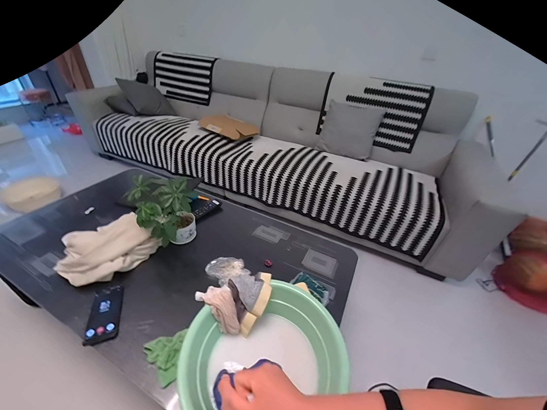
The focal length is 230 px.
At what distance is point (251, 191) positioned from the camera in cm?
163.4

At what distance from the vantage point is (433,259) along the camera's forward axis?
133.9cm

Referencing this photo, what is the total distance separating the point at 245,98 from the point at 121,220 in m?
1.457

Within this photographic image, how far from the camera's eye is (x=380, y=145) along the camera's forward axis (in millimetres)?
1778

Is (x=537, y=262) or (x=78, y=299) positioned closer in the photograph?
(x=78, y=299)

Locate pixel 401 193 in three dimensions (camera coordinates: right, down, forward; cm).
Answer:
(78.1, -7.0, 142.0)

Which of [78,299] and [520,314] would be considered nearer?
[78,299]

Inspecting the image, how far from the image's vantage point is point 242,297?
0.592m

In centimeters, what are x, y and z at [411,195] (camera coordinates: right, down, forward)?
(84.0, -5.5, 141.8)

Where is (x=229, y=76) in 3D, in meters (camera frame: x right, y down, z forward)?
(-0.361, -1.042, 1.891)

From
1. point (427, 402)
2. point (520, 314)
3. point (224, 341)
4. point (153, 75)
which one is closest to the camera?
point (427, 402)

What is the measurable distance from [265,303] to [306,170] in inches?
38.66

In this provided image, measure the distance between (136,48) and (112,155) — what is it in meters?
1.027

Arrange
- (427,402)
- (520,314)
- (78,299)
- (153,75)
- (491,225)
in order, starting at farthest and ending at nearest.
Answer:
(153,75), (520,314), (491,225), (78,299), (427,402)

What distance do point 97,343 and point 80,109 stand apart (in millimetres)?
2230

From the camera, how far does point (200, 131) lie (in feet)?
6.000

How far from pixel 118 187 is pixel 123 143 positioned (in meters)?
1.094

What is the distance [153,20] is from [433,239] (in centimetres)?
268.8

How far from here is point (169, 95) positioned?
86.46 inches

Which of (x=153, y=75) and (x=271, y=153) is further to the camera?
(x=153, y=75)

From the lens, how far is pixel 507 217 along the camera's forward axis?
1067 millimetres

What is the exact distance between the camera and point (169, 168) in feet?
5.936

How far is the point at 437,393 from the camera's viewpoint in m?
0.317
